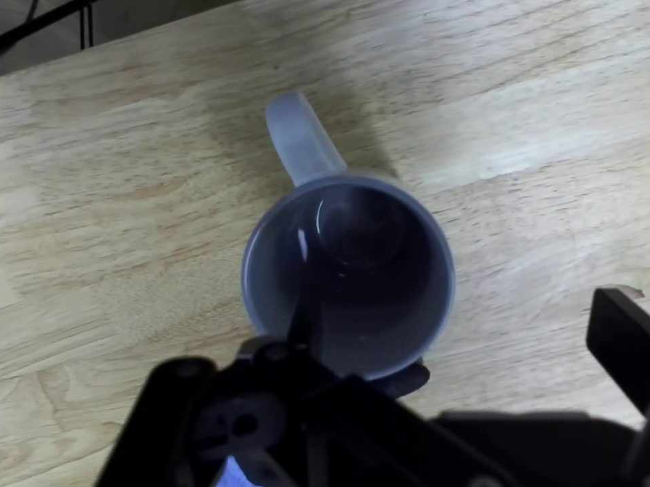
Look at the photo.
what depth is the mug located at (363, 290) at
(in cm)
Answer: Around 29.4 cm.
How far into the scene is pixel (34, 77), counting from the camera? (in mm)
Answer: Around 319 mm.
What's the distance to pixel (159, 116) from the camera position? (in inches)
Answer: Around 12.4 in.
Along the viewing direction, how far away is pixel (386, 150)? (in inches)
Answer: Around 12.0 in.
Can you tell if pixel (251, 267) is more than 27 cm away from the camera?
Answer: No.
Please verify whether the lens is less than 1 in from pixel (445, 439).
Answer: No.
